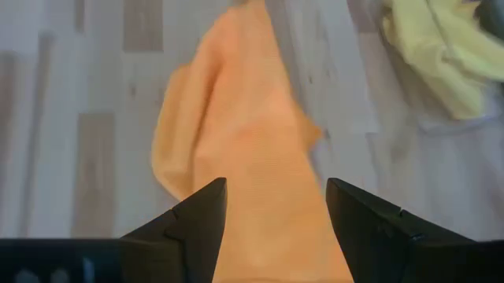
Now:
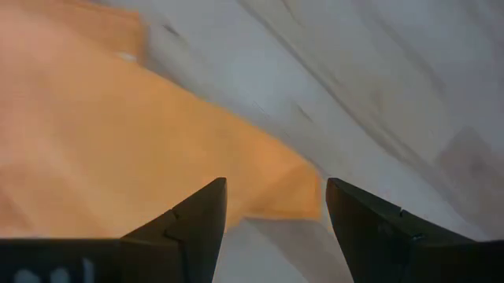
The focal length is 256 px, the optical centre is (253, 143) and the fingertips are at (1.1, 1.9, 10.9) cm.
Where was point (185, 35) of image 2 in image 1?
[333, 139]
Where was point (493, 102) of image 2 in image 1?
out of view
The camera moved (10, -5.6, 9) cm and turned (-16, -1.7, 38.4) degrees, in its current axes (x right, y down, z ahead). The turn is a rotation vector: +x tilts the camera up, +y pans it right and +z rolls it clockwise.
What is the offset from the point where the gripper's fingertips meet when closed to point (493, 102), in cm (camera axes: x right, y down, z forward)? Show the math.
Same point in image 1: out of view, so can't triangulate
Depth ≈ 20.1 cm
Right of the camera ≈ 19.1 cm
Down from the camera ≈ -3.2 cm
From the fingertips = (right, down, depth) - fingertips = (19.1, -3.2, 20.1) - (1.1, 1.9, 10.9) = (18.0, -5.1, 9.2) cm
Between the fingers? no
